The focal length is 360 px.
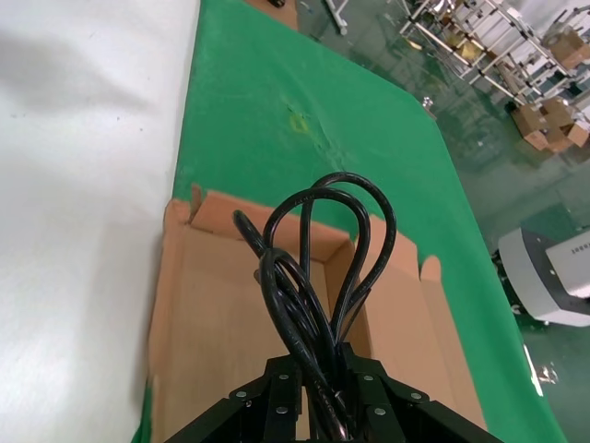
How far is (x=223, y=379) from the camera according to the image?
312 millimetres

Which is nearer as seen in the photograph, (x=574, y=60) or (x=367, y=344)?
(x=367, y=344)

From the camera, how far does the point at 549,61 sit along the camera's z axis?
150.86 inches

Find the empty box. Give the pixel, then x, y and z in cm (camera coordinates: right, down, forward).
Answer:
(213,315), at (-7.8, 8.5, 33.6)

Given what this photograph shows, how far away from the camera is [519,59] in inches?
179.10

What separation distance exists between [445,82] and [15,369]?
432.3 centimetres

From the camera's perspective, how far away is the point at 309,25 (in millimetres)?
2919

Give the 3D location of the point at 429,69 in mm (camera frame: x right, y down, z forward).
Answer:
(1396, -1626, 3790)

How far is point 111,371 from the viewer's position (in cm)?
27.6

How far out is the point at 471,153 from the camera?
10.551 ft

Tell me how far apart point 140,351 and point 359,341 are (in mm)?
207

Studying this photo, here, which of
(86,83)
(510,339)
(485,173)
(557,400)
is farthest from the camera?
(485,173)

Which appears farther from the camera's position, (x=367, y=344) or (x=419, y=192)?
(x=419, y=192)

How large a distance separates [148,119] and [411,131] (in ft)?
1.835

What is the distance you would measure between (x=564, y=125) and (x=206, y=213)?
16.756 ft

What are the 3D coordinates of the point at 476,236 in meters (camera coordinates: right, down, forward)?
(0.343, 0.025, 0.688)

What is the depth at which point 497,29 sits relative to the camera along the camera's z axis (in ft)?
13.340

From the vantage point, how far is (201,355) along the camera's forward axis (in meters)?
0.312
